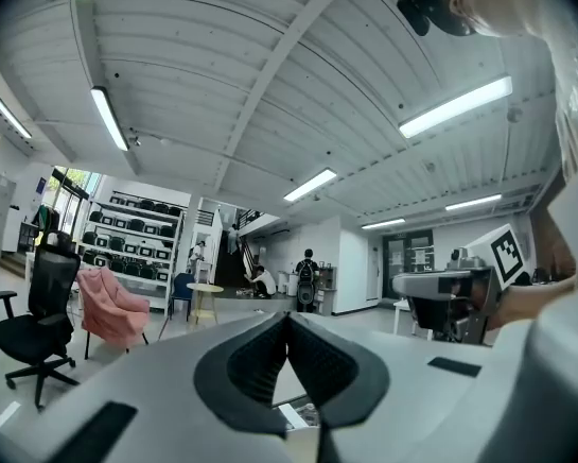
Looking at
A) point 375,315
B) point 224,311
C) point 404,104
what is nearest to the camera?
point 404,104

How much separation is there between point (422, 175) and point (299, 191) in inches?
90.01

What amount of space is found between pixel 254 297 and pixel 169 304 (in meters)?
2.089

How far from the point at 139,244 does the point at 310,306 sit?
13.024ft

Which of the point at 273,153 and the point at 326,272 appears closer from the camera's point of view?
the point at 273,153

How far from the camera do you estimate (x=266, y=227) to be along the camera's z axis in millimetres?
5585

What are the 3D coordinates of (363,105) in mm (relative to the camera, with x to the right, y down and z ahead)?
(818, -1388, 1417)

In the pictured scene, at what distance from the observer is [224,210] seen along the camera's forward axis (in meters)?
6.162

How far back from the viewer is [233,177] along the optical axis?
314.0 centimetres

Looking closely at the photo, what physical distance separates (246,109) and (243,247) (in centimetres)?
492.4

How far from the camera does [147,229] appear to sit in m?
2.426

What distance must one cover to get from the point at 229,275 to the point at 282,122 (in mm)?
5000

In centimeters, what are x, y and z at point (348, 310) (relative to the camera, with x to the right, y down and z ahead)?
(171.0, 226.4, 416.2)

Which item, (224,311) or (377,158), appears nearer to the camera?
(377,158)

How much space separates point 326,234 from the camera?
15.561ft

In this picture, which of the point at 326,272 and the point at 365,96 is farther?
the point at 326,272

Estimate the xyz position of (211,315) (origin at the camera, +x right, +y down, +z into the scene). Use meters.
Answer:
(-1.249, 1.363, 2.252)

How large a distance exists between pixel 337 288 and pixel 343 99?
403.6 cm

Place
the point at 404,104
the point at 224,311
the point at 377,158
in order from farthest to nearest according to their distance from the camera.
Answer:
the point at 224,311
the point at 377,158
the point at 404,104

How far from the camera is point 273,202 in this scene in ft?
13.873

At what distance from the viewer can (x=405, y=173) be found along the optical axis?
7.847 ft

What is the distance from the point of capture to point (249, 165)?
2.378 m

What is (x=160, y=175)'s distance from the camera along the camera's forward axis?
9.621 ft
